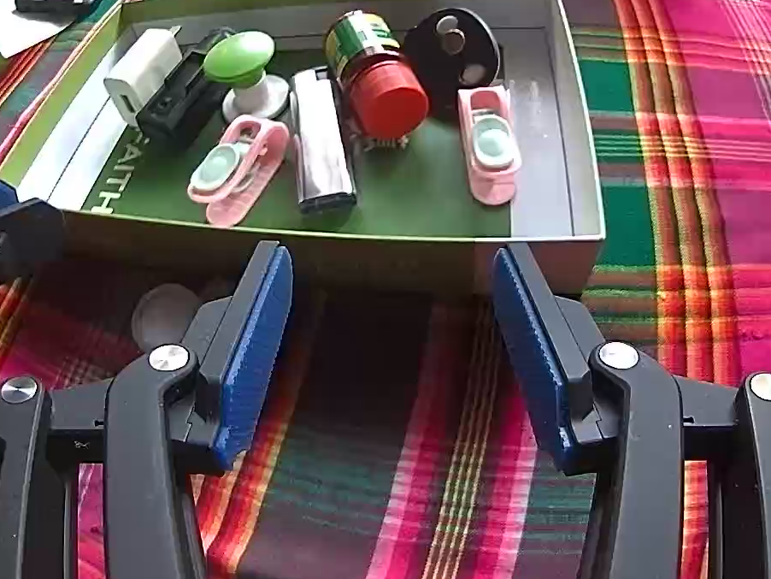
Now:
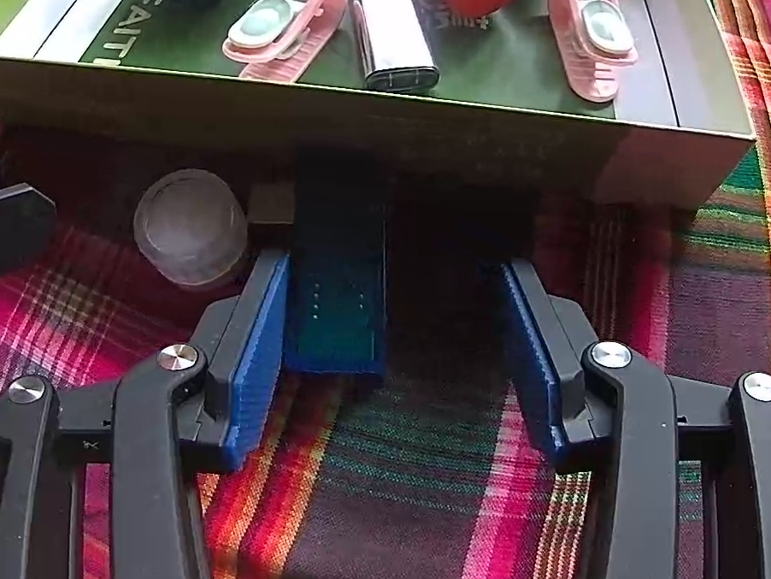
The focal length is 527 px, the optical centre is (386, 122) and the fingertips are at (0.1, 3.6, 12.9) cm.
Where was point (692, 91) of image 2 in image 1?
[578, 188]
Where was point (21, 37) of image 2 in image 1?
[40, 177]
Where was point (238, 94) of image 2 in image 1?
[198, 234]
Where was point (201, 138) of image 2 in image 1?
[176, 263]
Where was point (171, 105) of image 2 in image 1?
[151, 241]
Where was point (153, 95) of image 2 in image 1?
[137, 233]
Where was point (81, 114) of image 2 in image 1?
[88, 243]
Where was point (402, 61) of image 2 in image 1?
[327, 188]
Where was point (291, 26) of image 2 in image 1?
[239, 168]
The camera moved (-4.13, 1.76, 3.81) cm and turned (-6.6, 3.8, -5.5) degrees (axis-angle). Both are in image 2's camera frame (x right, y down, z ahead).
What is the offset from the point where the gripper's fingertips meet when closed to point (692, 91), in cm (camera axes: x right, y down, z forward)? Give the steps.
In image 1: (578, 188)
Lens distortion: too large to triangulate
Estimated depth ≈ 14.4 cm
Right of the camera ≈ 9.5 cm
Down from the camera ≈ -1.0 cm
Offset = (right, down, depth) - fingertips = (9.5, -1.0, 14.4) - (0.1, 3.6, 12.9) = (9.4, -4.6, 1.5) cm
Is that point where the fingertips would close? no
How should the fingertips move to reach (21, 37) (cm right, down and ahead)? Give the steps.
In image 1: (40, 177)
Lens distortion: too large to triangulate
Estimated depth ≈ 16.6 cm
Right of the camera ≈ -14.1 cm
Down from the camera ≈ -3.3 cm
Offset = (right, down, depth) - fingertips = (-14.1, -3.3, 16.6) - (0.1, 3.6, 12.9) = (-14.2, -6.9, 3.7) cm
Is that point where the fingertips would close? no
